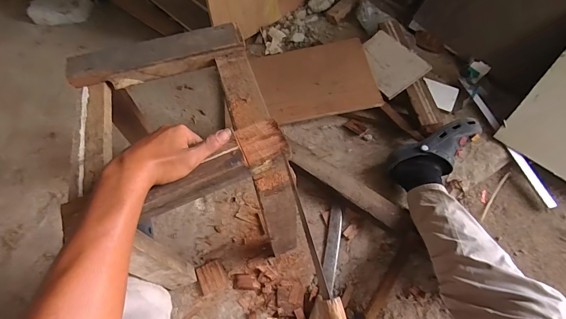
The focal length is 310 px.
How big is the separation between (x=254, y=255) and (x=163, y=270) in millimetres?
221

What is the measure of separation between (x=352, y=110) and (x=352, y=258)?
0.408 m

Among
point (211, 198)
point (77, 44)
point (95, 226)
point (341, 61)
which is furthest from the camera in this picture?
point (77, 44)

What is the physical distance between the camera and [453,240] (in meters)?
0.611

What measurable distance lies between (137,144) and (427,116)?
0.761 metres

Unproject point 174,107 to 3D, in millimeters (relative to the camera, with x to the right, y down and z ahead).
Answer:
(-343, -166, 993)

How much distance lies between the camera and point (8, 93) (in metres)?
1.038

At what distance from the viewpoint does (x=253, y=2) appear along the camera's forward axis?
104.3 centimetres

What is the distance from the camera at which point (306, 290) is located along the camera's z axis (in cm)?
72.0

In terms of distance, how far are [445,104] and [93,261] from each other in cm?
99.7

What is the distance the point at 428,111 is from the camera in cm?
87.9

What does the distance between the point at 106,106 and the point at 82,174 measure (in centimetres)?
13.2

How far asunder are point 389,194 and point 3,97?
124.5 centimetres

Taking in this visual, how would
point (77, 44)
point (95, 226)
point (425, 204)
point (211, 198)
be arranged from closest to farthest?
point (95, 226) → point (425, 204) → point (211, 198) → point (77, 44)

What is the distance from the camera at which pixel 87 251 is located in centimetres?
28.9

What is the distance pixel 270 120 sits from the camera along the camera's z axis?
456mm

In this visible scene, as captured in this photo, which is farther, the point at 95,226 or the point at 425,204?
the point at 425,204

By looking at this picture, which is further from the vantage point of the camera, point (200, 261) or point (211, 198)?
point (211, 198)

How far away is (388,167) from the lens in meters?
0.815

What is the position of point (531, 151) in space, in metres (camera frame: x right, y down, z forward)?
(0.774, -0.026, 0.979)

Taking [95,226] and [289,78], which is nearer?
[95,226]

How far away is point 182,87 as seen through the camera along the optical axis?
102.5cm

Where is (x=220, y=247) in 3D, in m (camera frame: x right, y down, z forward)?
(-0.151, 0.212, 0.762)
